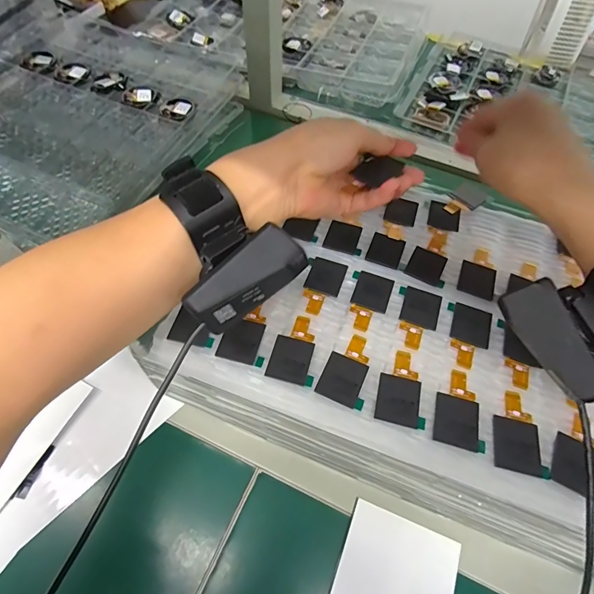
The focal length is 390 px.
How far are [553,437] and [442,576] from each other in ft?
0.45

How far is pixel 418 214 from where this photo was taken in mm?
350

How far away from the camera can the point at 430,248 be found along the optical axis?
12.90 inches

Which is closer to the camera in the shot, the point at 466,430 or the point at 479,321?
the point at 466,430

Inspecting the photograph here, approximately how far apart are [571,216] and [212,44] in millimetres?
602

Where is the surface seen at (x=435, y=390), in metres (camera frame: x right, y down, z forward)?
(0.093, 0.063, 0.261)

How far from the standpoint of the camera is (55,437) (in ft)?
1.06

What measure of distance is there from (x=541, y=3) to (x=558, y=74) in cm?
28.5

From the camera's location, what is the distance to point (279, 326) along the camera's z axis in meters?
0.29

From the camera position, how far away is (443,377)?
26.7cm

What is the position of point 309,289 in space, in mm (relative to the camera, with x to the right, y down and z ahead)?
(10, -6, 301)

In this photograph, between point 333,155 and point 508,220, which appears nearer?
point 333,155

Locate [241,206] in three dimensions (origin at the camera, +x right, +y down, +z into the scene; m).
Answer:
(-0.033, -0.055, 0.234)

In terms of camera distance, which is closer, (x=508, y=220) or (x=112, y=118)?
(x=508, y=220)

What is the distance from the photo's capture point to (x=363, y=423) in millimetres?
253

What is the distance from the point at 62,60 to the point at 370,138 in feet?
1.73

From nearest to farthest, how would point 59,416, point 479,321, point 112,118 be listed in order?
point 479,321, point 59,416, point 112,118

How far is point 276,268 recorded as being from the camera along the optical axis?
0.21 m

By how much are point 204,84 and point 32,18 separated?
0.27m

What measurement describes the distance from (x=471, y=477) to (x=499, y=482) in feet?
0.05

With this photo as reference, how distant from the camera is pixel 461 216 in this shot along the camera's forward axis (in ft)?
1.16

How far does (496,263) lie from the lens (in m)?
0.32

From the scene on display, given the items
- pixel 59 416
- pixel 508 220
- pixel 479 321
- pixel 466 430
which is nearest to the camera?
pixel 466 430
